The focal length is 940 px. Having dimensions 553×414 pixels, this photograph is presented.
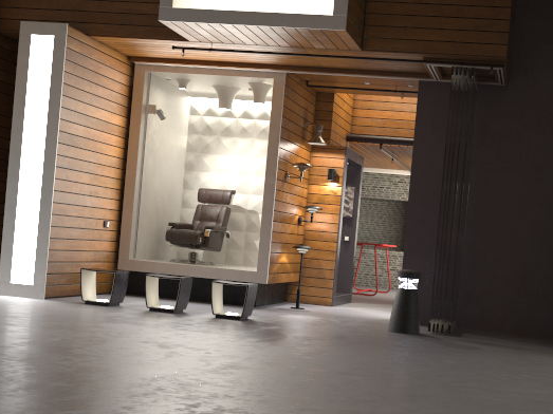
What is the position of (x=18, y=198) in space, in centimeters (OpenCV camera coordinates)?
(-287, -9, 1088)

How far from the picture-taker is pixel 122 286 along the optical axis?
10632mm

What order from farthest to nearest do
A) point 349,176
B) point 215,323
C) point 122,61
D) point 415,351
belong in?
point 349,176, point 122,61, point 215,323, point 415,351

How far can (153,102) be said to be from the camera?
12.8 metres

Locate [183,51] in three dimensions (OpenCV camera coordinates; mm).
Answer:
(-1055, -1787, 11065)

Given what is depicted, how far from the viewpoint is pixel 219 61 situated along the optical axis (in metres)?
12.0

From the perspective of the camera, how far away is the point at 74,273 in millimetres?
11422

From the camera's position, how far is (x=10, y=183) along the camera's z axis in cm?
1091

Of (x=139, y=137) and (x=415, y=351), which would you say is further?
(x=139, y=137)

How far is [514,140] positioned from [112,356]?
650 centimetres

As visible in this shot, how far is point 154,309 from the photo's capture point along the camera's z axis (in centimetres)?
1033

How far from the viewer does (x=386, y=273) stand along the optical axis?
829 inches

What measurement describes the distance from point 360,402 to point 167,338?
9.37 ft

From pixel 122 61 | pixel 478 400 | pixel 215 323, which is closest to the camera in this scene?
pixel 478 400

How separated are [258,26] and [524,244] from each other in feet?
13.7

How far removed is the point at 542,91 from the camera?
11.2 m

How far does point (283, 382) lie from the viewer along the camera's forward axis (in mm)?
5900

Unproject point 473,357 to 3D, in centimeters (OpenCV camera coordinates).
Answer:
(175, 134, 819)

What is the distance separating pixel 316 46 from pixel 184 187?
423cm

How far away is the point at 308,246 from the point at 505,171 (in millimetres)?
2812

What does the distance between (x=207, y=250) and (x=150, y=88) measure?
260cm

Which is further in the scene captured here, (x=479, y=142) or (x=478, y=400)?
(x=479, y=142)
